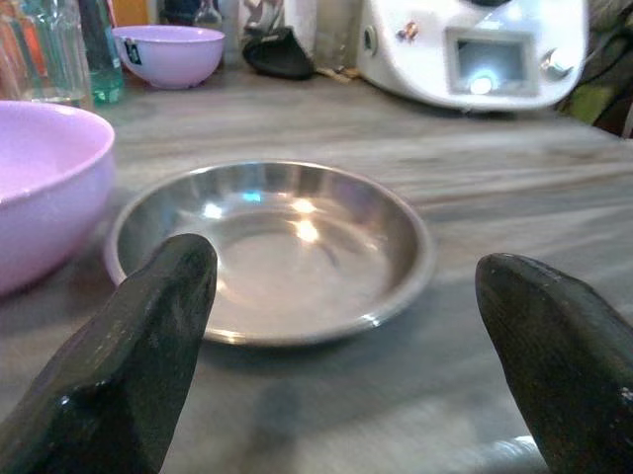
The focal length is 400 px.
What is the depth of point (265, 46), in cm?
58.7
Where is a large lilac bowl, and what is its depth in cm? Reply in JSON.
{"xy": [55, 147], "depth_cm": 22.2}
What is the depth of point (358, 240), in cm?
23.2
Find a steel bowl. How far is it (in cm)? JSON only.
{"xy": [323, 254], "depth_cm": 22.8}
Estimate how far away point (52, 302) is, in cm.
18.4
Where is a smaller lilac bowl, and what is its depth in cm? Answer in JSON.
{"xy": [170, 56], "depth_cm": 47.0}
